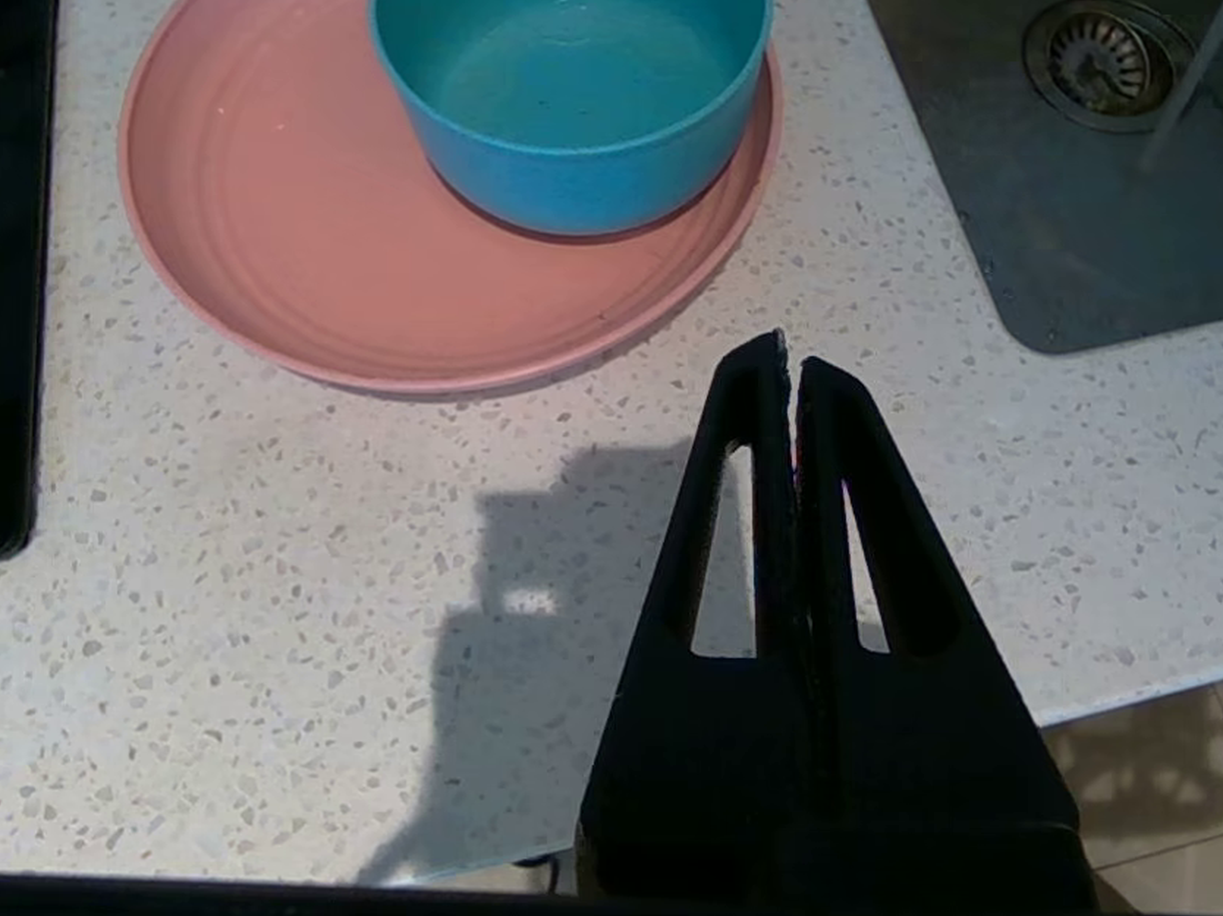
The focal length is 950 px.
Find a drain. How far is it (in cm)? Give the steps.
Location: (1107, 54)
Edge pixels: (1033, 21), (1166, 95)
Size in pixels = √((1166 - 1033)² + (95 - 21)²) = 152 px
Real size ≈ 10.1 cm
Distance from the camera = focal length × real size / size in pixels = 950 × 10.1 / 152 = 63.1 cm
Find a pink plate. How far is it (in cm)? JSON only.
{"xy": [307, 230], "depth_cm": 29.4}
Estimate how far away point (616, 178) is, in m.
0.250
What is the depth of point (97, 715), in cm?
24.7
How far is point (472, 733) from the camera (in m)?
0.245
